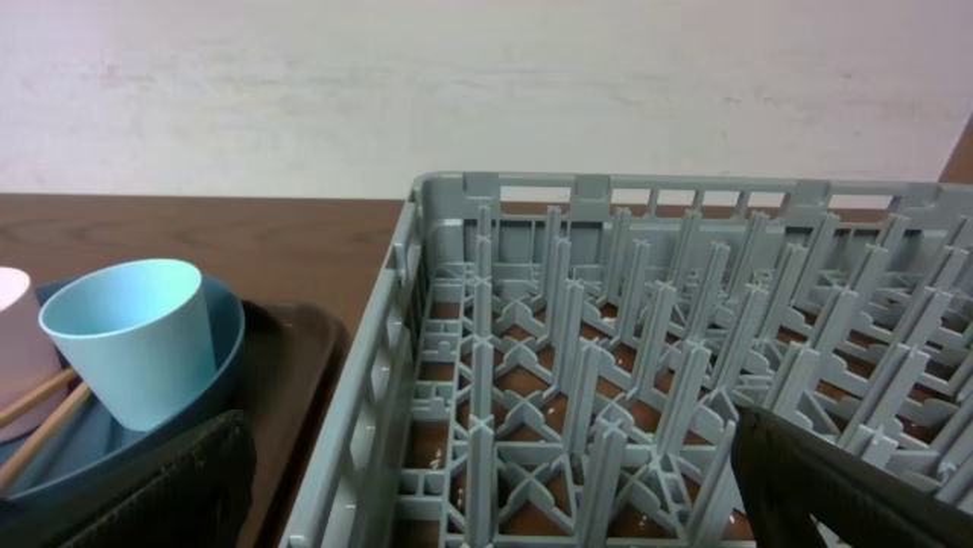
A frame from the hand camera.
Bucketing x into two bins where bin 0 is the left half, which does the part of the blue plate at (93, 443) fall in, column 1 or column 0?
Answer:
Column 0
To blur out the part of the blue plate at (93, 443) for privacy, which half of the image can stay sharp, right or left?
Answer:
Right
